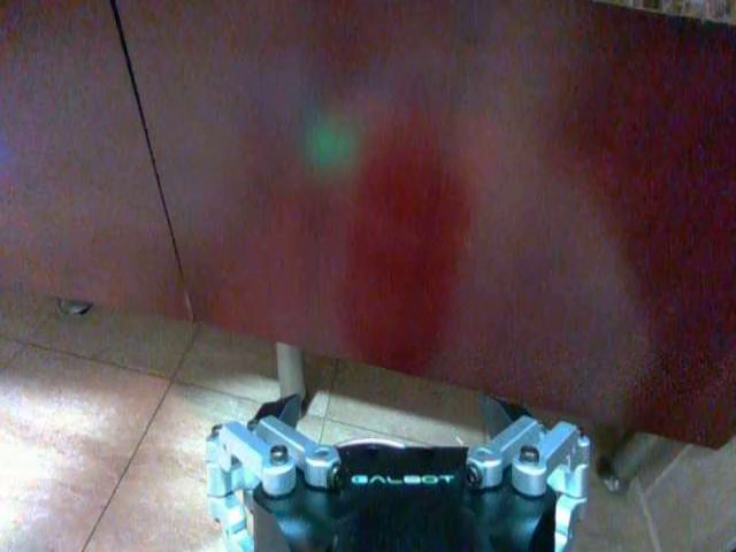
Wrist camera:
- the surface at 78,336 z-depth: 76.0 centimeters
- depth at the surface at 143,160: 41.9 centimeters
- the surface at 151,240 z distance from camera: 48.0 centimeters
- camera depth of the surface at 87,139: 41.8 centimeters
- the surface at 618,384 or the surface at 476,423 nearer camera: the surface at 618,384
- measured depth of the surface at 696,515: 55.3 centimeters
